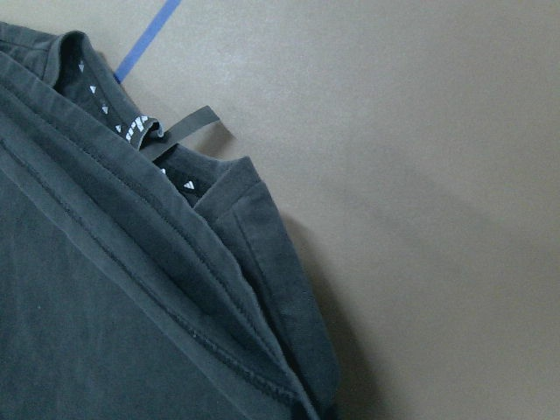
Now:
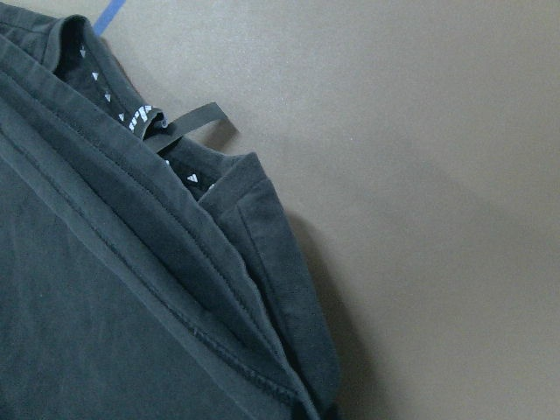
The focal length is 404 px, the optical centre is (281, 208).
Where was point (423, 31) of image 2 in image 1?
[501, 25]
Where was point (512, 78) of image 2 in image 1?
out of view
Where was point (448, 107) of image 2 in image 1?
[535, 103]
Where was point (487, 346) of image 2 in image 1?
out of view
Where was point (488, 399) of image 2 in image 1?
out of view
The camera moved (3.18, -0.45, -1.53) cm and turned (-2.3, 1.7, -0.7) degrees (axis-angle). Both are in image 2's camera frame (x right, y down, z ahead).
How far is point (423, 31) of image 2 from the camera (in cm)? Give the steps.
In image 1: (501, 25)
Lens distortion: small
With the camera's turn undone = (501, 25) rotated by (2.3, -1.7, 0.7) degrees = (492, 11)
Disparity in x = 492 − 423 = 69 px
Pixels from centre = 492 − 281 = 211 px
Depth = (focal length × move right − pixels from centre × move ahead) / disparity = (404 × 3.18 − 211 × (-1.53)) / 69 = (1284.72 − (-322.83)) / 69 = 1607.55 / 69 = 23.3 cm
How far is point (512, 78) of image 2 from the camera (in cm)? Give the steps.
In image 1: out of view, so can't triangulate
Depth ≈ 21.5 cm
